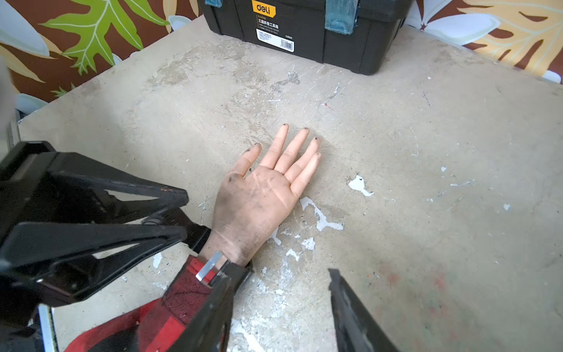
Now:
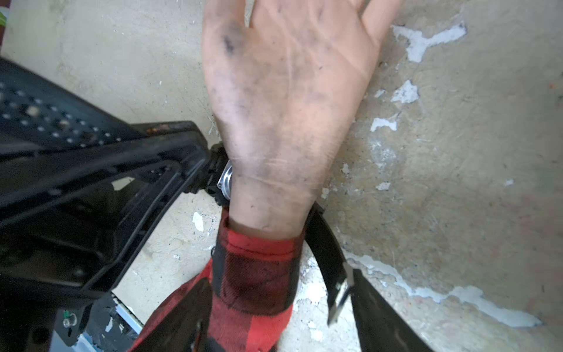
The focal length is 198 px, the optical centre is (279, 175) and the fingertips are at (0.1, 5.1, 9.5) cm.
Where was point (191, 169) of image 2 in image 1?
[171, 242]
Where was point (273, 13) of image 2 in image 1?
[254, 175]
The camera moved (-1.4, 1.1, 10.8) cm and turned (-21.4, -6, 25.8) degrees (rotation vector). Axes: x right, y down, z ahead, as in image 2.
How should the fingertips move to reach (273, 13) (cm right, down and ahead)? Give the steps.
In image 1: (254, 175)
Lens distortion: small, but non-square pixels can throw off triangulation
Estimated depth ≈ 9.2 cm
Right of the camera ≈ -0.3 cm
Down from the camera ≈ -7.0 cm
Offset = (right, down, depth) − fingertips = (-0.3, -7.0, 9.2) − (0.1, 5.1, 9.5) = (-0.4, -12.1, -0.3) cm
Is that point where the fingertips would close? no
